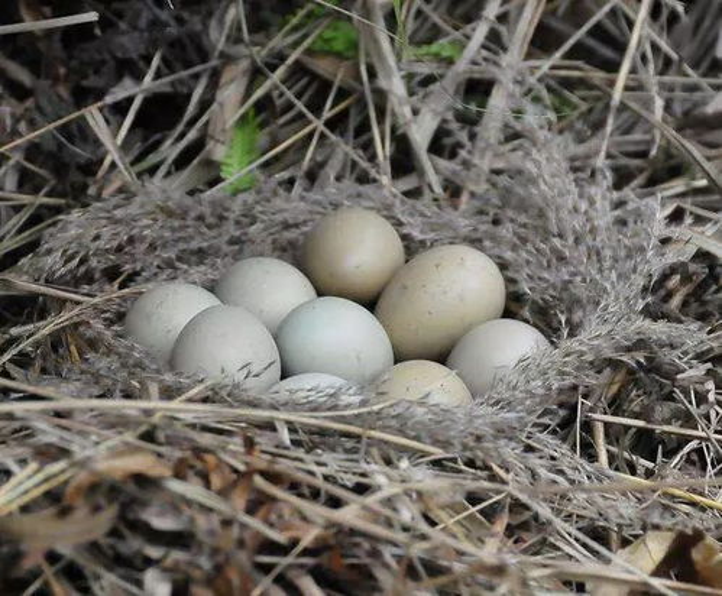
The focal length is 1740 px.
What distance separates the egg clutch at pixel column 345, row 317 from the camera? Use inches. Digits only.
23.0

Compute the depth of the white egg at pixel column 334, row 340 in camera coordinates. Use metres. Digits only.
0.578

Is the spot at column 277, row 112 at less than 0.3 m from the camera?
no

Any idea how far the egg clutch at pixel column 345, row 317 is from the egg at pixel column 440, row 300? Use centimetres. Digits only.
3.5

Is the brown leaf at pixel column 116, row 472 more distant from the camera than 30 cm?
yes

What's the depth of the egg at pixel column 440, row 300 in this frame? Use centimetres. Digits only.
59.6

